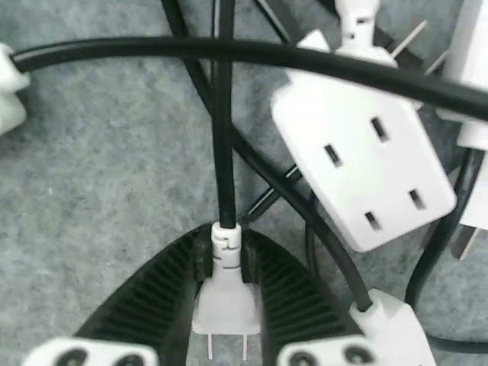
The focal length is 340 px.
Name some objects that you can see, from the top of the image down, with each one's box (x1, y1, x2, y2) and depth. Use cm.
black power cable: [211, 0, 236, 229], 8.3 cm
black power cable: [255, 0, 305, 44], 10.4 cm
black power cable: [161, 0, 213, 115], 9.8 cm
black power cable: [11, 37, 488, 120], 6.3 cm
black power cable: [12, 38, 372, 311], 9.1 cm
white power outlet: [272, 71, 456, 252], 8.5 cm
black power cable: [405, 149, 488, 354], 10.9 cm
black power cable: [240, 165, 302, 226], 12.0 cm
black power cable: [304, 191, 320, 279], 13.0 cm

